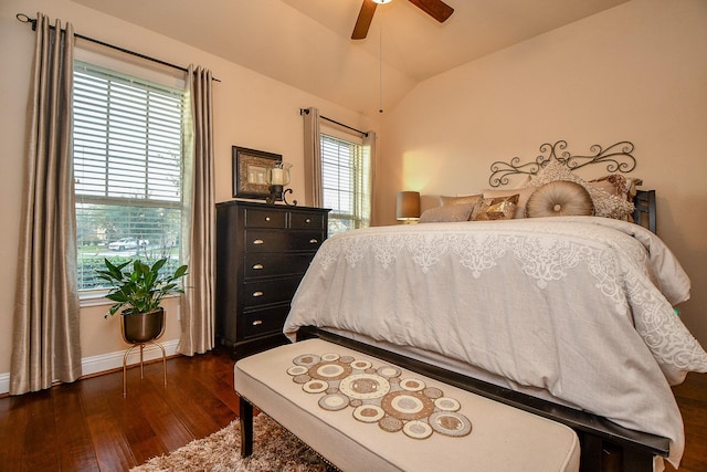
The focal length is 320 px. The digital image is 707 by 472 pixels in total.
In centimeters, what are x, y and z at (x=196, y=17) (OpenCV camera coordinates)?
(-125, -174, 252)

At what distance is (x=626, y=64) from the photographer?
2.65 metres

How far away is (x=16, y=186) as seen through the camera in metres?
1.94

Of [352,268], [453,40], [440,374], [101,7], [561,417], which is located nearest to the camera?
[561,417]

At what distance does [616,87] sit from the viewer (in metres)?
2.70

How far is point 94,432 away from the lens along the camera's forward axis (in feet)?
4.95

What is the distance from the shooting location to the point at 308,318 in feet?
6.06

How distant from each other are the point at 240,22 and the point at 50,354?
2.79 m

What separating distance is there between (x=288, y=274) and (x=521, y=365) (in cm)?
206

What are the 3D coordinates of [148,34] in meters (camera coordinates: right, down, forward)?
(-1.60, -1.57, 2.48)

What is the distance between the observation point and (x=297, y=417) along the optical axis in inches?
37.9

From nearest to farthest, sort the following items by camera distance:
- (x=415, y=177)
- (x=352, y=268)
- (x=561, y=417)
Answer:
1. (x=561, y=417)
2. (x=352, y=268)
3. (x=415, y=177)

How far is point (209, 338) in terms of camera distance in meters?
2.58

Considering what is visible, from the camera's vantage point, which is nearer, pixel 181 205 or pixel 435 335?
pixel 435 335

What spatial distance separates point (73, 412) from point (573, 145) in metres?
4.13

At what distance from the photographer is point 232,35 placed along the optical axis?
2.76m

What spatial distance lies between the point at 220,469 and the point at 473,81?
159 inches

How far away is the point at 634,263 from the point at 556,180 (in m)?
1.63

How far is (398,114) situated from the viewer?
436 cm

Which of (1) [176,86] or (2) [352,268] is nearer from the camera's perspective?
(2) [352,268]

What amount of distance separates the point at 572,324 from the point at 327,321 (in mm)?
1157

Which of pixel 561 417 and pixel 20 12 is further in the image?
pixel 20 12

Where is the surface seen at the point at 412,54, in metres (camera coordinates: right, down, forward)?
(0.66, -2.03, 3.56)
